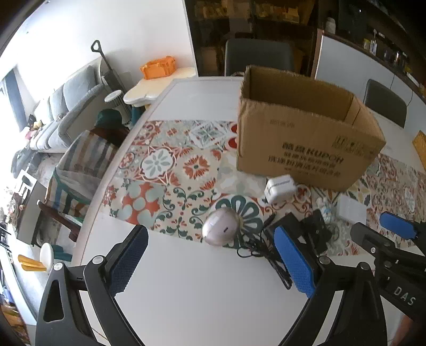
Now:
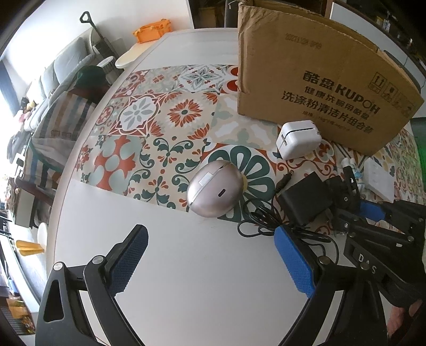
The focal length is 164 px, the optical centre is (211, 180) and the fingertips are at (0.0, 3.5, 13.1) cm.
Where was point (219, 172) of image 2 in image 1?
[223, 216]
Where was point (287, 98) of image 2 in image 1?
[271, 160]
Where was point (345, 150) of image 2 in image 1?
[321, 190]
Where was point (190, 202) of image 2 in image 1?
[204, 236]
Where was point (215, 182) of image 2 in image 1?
[221, 223]
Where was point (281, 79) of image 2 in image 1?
[267, 148]
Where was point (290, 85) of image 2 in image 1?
[273, 151]
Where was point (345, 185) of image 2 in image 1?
[315, 223]
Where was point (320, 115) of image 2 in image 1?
[297, 169]
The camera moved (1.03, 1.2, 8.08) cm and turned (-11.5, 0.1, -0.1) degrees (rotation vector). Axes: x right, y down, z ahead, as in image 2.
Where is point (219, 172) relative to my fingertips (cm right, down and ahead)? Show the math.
Match in image 1: (223, 216)
Lens distortion: small
Corrected for the turn = (223, 216) rotated by (11.5, -0.1, 0.1) degrees = (222, 183)
Shift in y = 183 − 172 = 11 px
Pixels from centre = 183 − 180 = 3 px
Depth = (focal length × move down − pixels from centre × move ahead) ÷ shift = (164 × 1.2 − 3 × 8.08) ÷ 11 = (196.8 − 24.24) ÷ 11 = 172.56 ÷ 11 = 15.7 cm
Right of the camera = (x − centre x) × depth ÷ focal length = (219 − 211) × 15.7 ÷ 164 = 0.8 cm
Down from the camera = (y − centre y) × depth ÷ focal length = (172 − 180) × 15.7 ÷ 164 = -0.8 cm
From the fingertips = (right, down, depth) − fingertips = (0.8, -0.8, 15.7) − (0.0, 3.5, 13.1) = (0.8, -4.3, 2.6) cm
Between the fingers? no
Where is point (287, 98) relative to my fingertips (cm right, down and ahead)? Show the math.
Match in image 1: (271, 160)
Lens distortion: too large to triangulate
Depth by eye ≈ 15.1 cm
Right of the camera ≈ 8.4 cm
Down from the camera ≈ -9.2 cm
From the fingertips = (right, down, depth) − fingertips = (8.4, -9.2, 15.1) − (0.0, 3.5, 13.1) = (8.4, -12.7, 2.0) cm
Between the fingers? no
